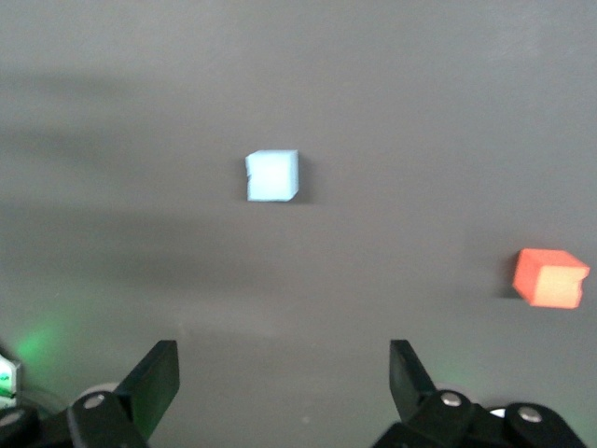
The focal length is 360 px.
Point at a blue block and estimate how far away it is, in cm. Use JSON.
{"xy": [272, 175], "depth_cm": 49.1}
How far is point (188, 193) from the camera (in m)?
0.569
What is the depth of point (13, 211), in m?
0.609
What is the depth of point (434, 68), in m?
0.479
